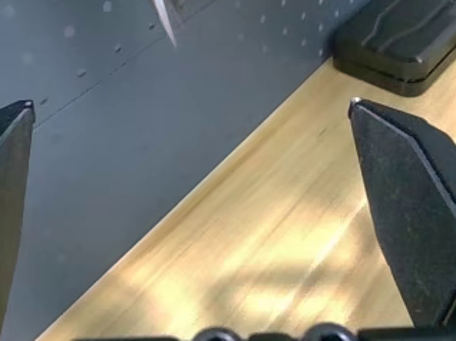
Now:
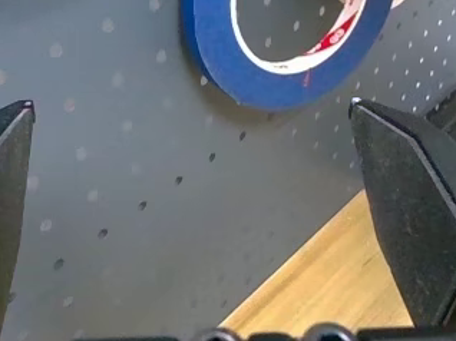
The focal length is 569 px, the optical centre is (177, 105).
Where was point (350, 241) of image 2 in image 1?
[305, 116]
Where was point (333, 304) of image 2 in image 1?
[290, 172]
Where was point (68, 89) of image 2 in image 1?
out of view
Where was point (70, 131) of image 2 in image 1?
out of view
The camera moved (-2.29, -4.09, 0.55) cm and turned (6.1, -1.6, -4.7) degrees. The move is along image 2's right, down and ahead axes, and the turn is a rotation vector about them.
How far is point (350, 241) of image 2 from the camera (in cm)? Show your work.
Same point in image 1: (305, 116)
Lens distortion: small
Corrected for the turn = (305, 116) rotated by (-6.1, 1.6, 4.7) degrees = (319, 188)
Shift in y = 188 - 241 = -53 px
Pixels from centre = 188 - 105 = 83 px
Depth = (focal length * move down - pixels from centre * move ahead) / shift = (569 * (-4.09) - 83 * 0.55) / (-53) = (-2327.21 - 45.65) / (-53) = -2372.86 / (-53) = 44.8 cm
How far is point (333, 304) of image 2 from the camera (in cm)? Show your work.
Same point in image 1: (290, 172)
Lens distortion: small
Corrected for the turn = (290, 172) rotated by (-6.1, 1.6, 4.7) degrees = (300, 245)
Shift in y = 245 - 304 = -59 px
Pixels from centre = 245 - 105 = 140 px
Depth = (focal length * move down - pixels from centre * move ahead) / shift = (569 * (-4.09) - 140 * 0.55) / (-59) = (-2327.21 - 77) / (-59) = -2404.21 / (-59) = 40.7 cm
